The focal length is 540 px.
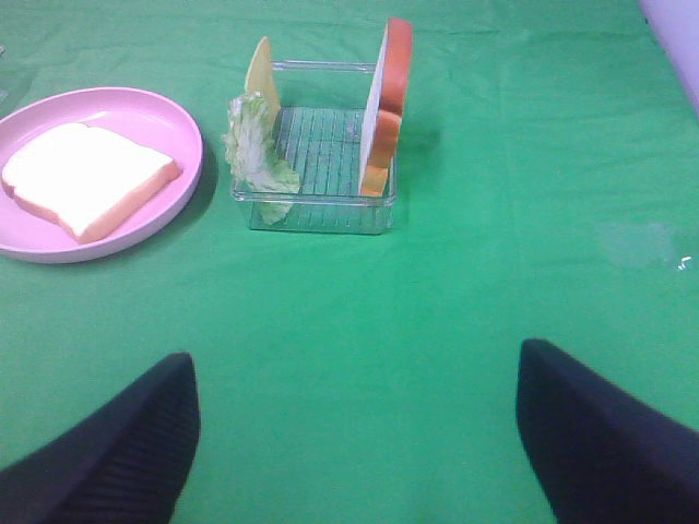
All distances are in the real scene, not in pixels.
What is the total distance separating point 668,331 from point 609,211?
0.120 meters

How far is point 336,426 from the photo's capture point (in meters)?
0.355

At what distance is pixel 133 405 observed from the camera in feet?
0.302

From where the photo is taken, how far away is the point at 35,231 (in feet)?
1.478

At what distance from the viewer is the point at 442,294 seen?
42.1 centimetres

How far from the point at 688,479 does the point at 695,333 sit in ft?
1.304

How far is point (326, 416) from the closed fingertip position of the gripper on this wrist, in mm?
254

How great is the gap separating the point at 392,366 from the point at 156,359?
0.166 m

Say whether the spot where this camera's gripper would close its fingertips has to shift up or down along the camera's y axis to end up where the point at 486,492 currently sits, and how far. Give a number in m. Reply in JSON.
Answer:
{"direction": "down", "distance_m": 0.120}

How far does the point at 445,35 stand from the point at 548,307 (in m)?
0.393

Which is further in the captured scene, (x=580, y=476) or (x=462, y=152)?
(x=462, y=152)

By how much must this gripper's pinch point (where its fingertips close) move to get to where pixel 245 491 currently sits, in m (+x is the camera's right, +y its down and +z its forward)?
(-0.063, 0.119, 0.210)

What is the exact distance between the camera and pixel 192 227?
465mm

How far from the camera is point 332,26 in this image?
679 millimetres

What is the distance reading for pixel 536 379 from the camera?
10.8cm

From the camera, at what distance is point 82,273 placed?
433 mm

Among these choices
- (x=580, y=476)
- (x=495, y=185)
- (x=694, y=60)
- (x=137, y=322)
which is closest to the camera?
(x=580, y=476)

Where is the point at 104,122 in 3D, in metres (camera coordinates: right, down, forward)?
(-0.239, -0.116, 0.537)

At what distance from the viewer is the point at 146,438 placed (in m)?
0.092

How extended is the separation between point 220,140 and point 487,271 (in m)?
0.286

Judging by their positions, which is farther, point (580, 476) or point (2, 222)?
point (2, 222)

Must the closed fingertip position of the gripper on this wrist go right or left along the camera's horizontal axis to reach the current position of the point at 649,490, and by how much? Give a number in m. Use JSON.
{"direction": "right", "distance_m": 0.040}

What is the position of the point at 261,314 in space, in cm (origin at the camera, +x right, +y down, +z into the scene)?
(-6.6, 5.5, 40.9)

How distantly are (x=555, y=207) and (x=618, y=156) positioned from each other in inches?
4.04

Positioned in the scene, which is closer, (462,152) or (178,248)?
(178,248)

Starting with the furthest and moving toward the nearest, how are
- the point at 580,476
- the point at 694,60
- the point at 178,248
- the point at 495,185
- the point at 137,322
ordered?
the point at 694,60
the point at 495,185
the point at 178,248
the point at 137,322
the point at 580,476

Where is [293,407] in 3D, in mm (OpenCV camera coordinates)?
(-37, 111, 363)
